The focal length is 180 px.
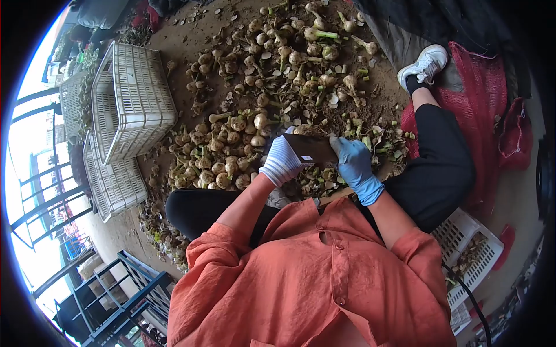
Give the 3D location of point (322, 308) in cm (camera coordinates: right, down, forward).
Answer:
(5.1, 14.9, 16.1)

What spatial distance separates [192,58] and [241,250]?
2.956 feet

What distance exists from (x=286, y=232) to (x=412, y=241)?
26.7cm

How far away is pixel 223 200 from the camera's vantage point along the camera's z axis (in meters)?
0.464

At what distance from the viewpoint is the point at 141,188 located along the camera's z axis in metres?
0.987

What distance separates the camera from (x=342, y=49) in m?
0.504

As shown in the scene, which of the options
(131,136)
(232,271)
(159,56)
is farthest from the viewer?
(159,56)

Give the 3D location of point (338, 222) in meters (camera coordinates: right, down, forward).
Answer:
(0.121, 0.087, 0.343)

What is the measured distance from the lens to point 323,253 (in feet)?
0.800

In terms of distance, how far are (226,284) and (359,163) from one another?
298 mm

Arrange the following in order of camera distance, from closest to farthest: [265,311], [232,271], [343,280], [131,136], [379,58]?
[265,311] → [343,280] → [232,271] → [379,58] → [131,136]

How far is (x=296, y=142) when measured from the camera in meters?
0.274

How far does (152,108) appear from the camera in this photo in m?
0.661

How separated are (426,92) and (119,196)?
1564 millimetres

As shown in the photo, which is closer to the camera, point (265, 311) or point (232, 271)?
point (265, 311)

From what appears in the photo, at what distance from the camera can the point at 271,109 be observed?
0.641 meters

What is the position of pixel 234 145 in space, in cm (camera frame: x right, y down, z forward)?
(-17.5, -13.7, 68.4)

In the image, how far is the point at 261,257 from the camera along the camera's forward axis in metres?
0.261

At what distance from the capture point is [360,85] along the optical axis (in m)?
0.528

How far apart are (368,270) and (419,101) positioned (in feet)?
1.507

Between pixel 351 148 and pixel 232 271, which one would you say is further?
pixel 351 148

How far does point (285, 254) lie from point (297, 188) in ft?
1.493

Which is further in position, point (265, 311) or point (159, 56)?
point (159, 56)
